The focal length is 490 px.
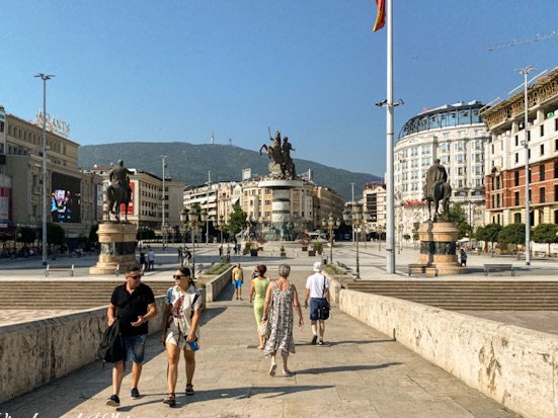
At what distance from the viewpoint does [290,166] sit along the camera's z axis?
6778 cm

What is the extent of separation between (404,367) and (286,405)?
3059mm

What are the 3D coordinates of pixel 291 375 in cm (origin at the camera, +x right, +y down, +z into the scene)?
(19, 264, 772)

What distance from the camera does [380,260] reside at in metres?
46.3

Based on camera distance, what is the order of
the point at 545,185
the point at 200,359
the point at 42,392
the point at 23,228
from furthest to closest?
the point at 545,185 → the point at 23,228 → the point at 200,359 → the point at 42,392

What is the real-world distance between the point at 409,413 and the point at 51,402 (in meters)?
4.69

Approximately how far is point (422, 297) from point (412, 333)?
13.2 metres

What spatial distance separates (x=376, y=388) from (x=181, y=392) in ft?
9.05

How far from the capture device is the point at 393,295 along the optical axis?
75.2 feet

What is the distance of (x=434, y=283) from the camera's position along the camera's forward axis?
23.8 metres

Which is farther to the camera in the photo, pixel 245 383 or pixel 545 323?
pixel 545 323

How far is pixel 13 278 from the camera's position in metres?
26.7

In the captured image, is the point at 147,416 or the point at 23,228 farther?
the point at 23,228

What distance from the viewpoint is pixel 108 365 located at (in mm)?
9144

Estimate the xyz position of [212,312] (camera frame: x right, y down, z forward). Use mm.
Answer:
(-2459, 3796, 17856)

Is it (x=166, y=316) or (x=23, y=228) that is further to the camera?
(x=23, y=228)

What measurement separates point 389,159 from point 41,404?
81.3 feet

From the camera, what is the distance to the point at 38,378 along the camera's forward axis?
7.31 meters

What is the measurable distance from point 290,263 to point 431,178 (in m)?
14.6

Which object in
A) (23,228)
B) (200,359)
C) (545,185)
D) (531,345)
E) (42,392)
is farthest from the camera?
(545,185)

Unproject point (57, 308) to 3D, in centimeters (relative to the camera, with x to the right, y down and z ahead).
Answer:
(-1012, 453, 2199)

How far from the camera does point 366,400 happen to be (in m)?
6.37

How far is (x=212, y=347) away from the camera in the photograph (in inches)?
410
